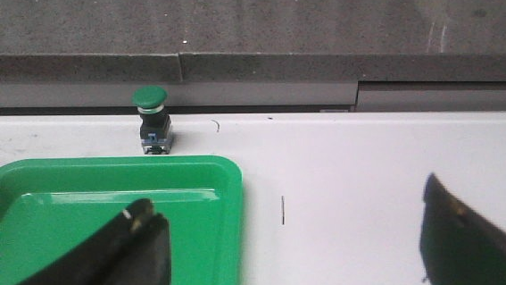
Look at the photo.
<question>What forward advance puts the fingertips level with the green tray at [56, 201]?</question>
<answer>297 millimeters</answer>
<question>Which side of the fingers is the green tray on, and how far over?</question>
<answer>left by 241 millimeters</answer>
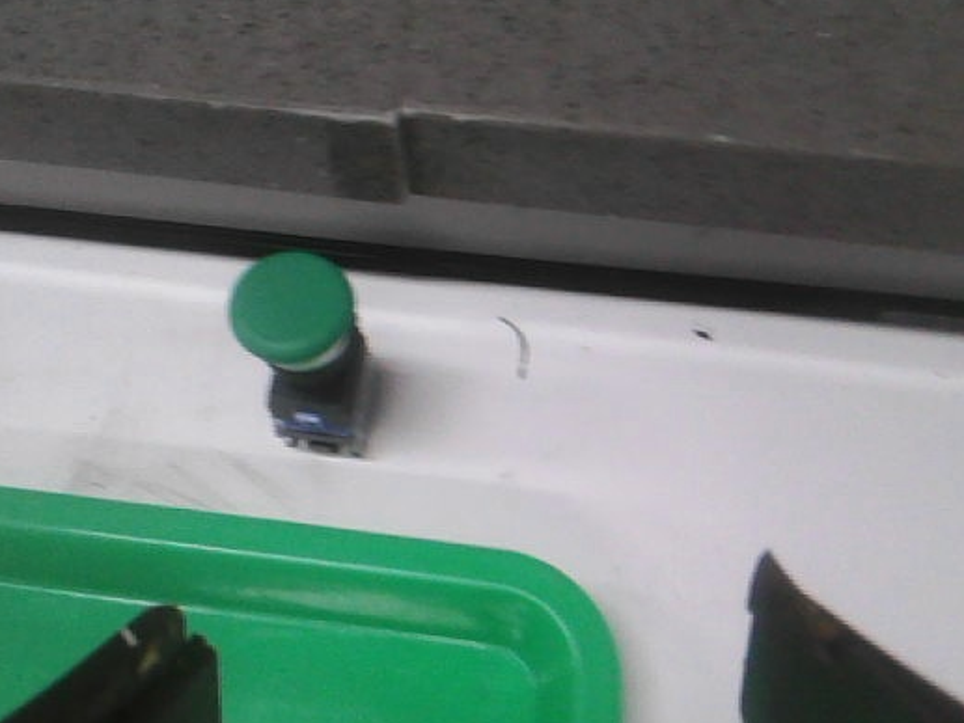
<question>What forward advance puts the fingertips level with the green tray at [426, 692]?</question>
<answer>143 millimeters</answer>
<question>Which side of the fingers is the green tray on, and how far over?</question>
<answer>left by 13 millimeters</answer>
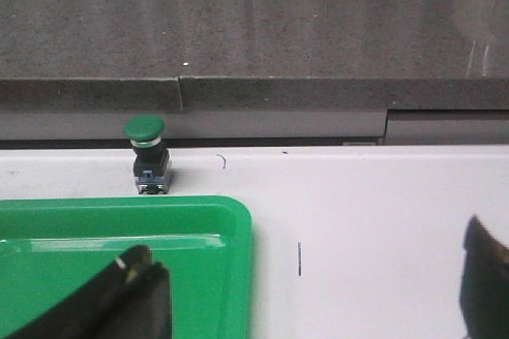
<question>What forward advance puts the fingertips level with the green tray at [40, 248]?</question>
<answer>297 millimeters</answer>
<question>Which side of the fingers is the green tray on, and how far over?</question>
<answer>left by 239 millimeters</answer>
